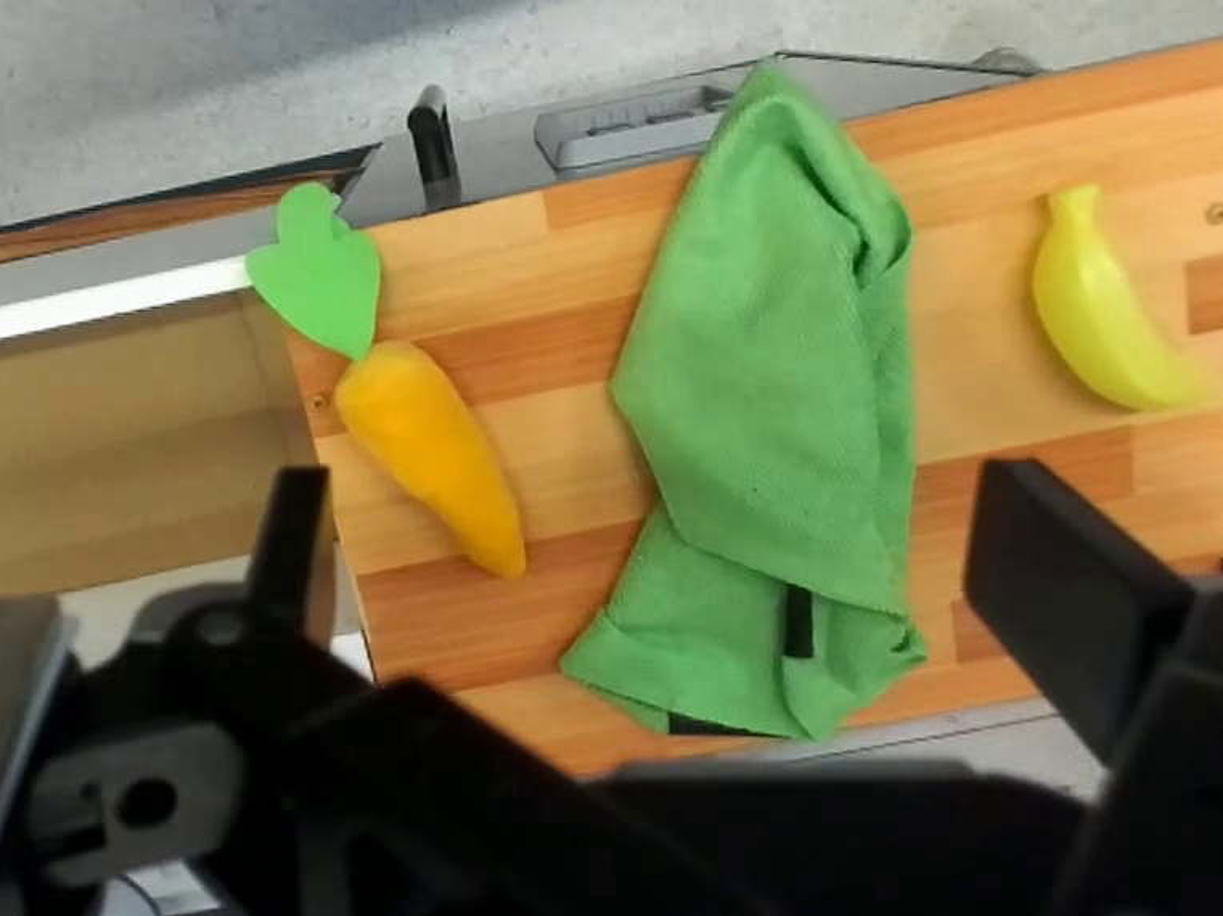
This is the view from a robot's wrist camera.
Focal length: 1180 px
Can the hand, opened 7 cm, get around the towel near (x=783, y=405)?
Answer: no
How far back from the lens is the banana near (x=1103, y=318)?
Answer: 42.3 cm
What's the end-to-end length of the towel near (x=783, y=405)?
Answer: 24.7 cm
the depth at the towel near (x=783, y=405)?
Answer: 44.4 cm
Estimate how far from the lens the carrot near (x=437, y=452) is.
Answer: 44.2 cm
